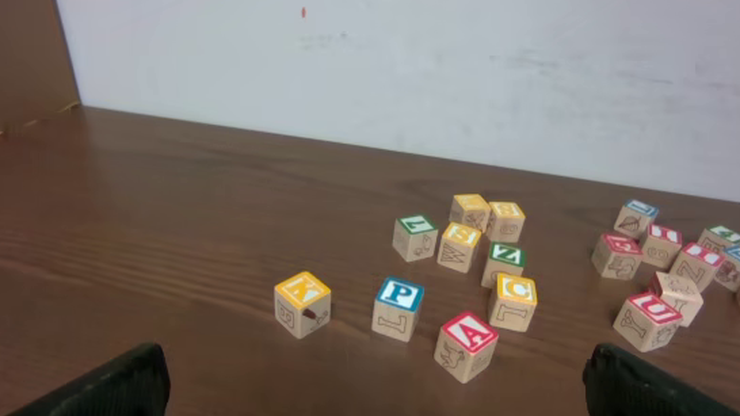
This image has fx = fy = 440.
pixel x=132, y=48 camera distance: 24.7 inches
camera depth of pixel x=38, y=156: 20.5 inches
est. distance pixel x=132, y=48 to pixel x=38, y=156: 8.1 inches
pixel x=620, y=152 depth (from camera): 22.8 inches
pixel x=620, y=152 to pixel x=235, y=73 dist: 21.0 inches
